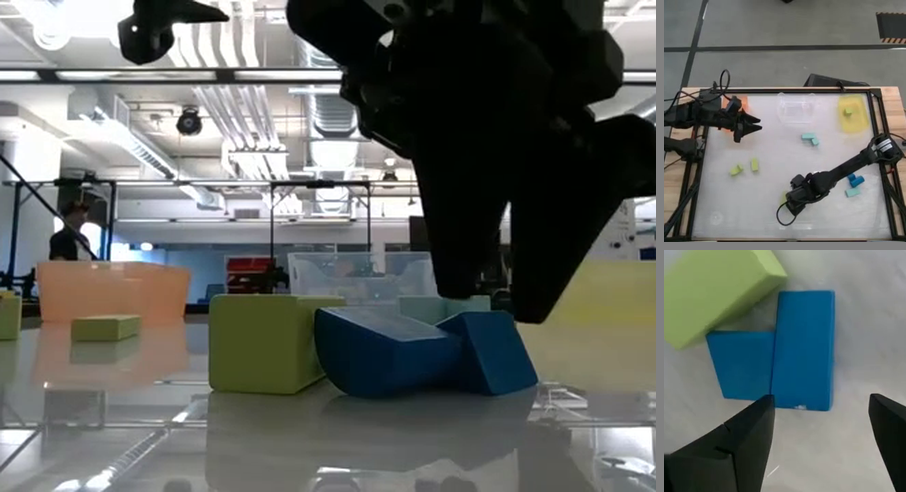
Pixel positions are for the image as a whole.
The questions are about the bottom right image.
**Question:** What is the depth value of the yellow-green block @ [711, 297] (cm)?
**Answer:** About 10.2 centimetres

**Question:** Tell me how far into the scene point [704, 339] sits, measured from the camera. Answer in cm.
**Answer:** About 12.5 centimetres

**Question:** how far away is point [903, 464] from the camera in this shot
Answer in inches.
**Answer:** About 3.0 inches

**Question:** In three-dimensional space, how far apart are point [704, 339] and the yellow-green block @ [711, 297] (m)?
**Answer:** About 0.030 metres

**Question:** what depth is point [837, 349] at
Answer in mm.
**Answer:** About 124 millimetres

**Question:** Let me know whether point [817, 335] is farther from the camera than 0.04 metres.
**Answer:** Yes

